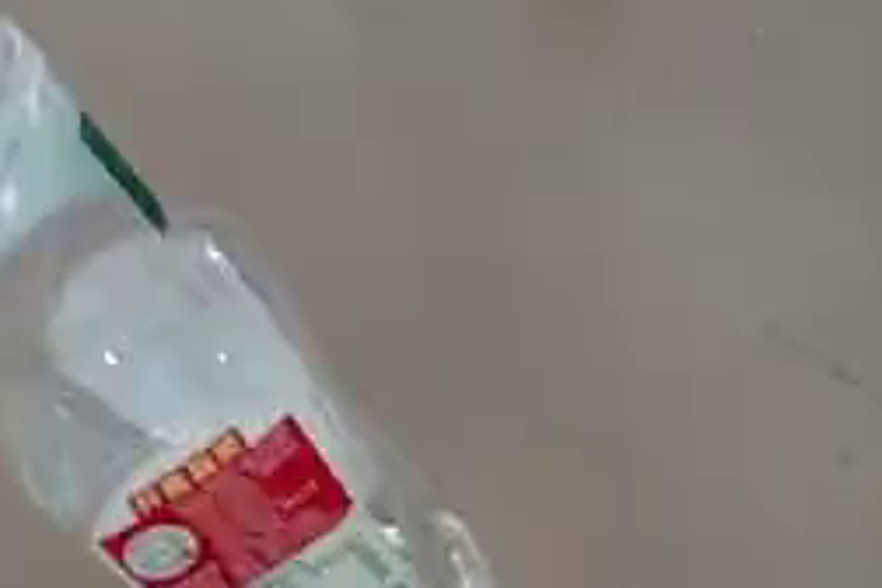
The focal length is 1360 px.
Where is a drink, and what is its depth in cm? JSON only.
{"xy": [173, 418], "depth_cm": 23.9}
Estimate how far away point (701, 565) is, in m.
0.306
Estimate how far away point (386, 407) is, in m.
0.383
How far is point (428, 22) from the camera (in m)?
0.514
